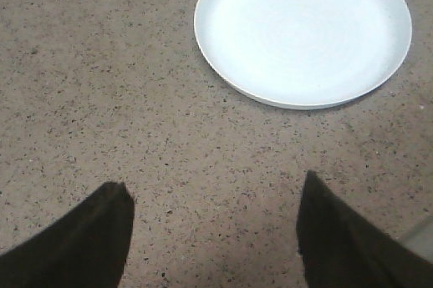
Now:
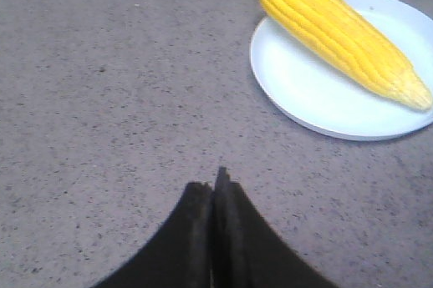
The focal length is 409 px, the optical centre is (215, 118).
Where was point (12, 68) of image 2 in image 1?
out of view
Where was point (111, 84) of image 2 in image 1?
[45, 67]
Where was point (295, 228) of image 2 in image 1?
[245, 207]
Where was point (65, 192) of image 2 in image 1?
[0, 192]
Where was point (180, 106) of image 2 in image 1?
[121, 86]
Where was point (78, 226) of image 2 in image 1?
[16, 228]
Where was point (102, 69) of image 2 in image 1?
[34, 51]
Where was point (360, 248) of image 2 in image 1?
hidden
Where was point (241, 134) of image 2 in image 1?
[187, 112]
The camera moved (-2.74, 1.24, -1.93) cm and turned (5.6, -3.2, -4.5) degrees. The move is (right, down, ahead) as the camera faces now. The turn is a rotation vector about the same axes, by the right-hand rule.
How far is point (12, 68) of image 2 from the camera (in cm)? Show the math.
In image 1: out of view, so can't triangulate
Estimated depth: about 41.9 cm
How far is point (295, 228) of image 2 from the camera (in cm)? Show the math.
In image 1: (245, 207)
Lens distortion: small
Corrected for the turn = (245, 207) rotated by (-5.6, 3.2, 4.5) degrees = (260, 254)
Parallax in x = 260 - 295 = -35 px
Pixels from centre = 260 - 215 = 45 px
Depth = (focal length * move right - pixels from centre * move ahead) / parallax = (409 * (-2.74) - 45 * (-1.93)) / (-35) = (-1120.66 - (-86.85)) / (-35) = -1033.81 / (-35) = 29.5 cm
